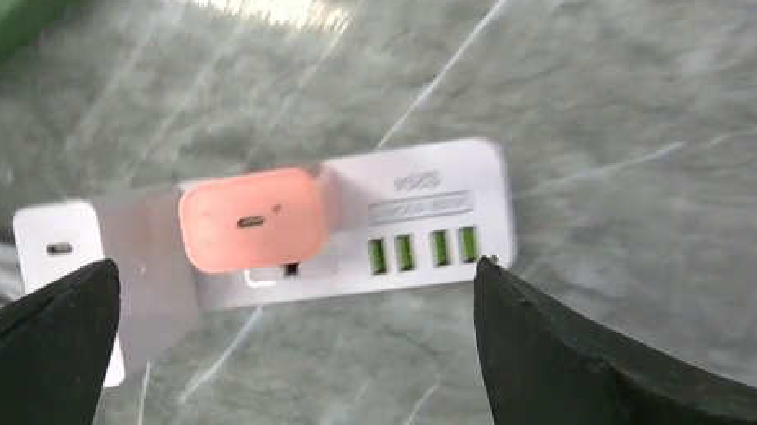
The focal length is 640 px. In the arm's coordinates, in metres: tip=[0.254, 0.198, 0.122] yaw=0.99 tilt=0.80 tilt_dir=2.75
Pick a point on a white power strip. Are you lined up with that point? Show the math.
White power strip: at (424, 210)
Going straight down, the gripper lands at: (322, 251)
Error right in the image ≈ 0.026 m
Error up in the image ≈ 0.008 m
Image right, in the arm's axes = (cos(yaw), sin(yaw)) = (cos(0.99), sin(0.99)) = (0.549, 0.836)
Image up, in the arm's axes = (-sin(yaw), cos(yaw)) = (-0.836, 0.549)
Move = error right · image right + error up · image up = 0.026 · (0.549, 0.836) + 0.008 · (-0.836, 0.549) = (0.008, 0.026) m
New position = tip + move = (0.254, 0.198) + (0.008, 0.026) = (0.262, 0.224) m
Length of the move = √(0.008² + 0.026²) = 0.027 m
Lined up (within 0.02 m)? 0.027 ≥ 0.02, so no
